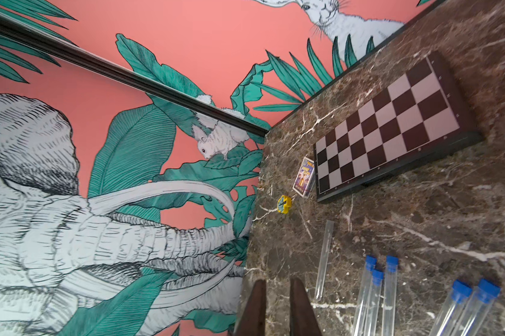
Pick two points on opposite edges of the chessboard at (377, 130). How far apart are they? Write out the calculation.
Real size ≈ 27.2 cm
Edges: (315, 159), (460, 94)
Size in the image = √((460 - 315)² + (159 - 94)²) = 159 px
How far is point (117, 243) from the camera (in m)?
0.612
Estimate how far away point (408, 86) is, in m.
0.323
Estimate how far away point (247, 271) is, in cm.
72.5
